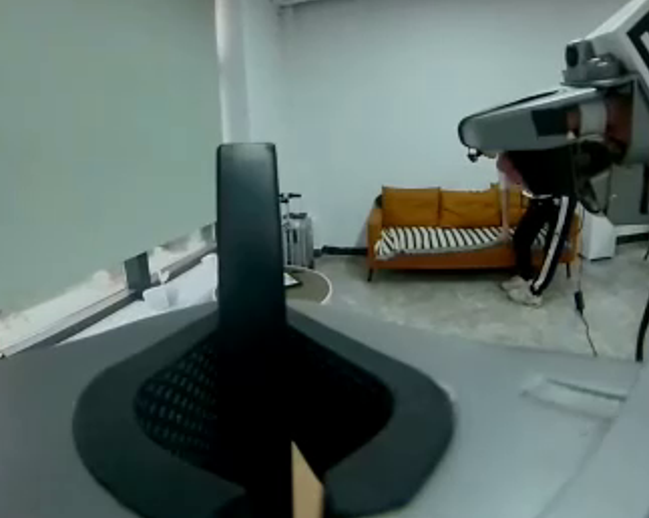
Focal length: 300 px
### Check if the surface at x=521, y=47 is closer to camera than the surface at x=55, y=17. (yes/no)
No.

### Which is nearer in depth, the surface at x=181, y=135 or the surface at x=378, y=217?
The surface at x=181, y=135, I think.

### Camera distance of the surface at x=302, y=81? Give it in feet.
8.8 feet or so.

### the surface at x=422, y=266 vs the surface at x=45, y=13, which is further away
The surface at x=422, y=266 is further away.

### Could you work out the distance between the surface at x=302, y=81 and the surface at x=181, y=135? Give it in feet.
Looks like 5.6 feet.

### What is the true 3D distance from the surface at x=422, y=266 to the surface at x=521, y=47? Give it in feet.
Around 7.6 feet, point to point.

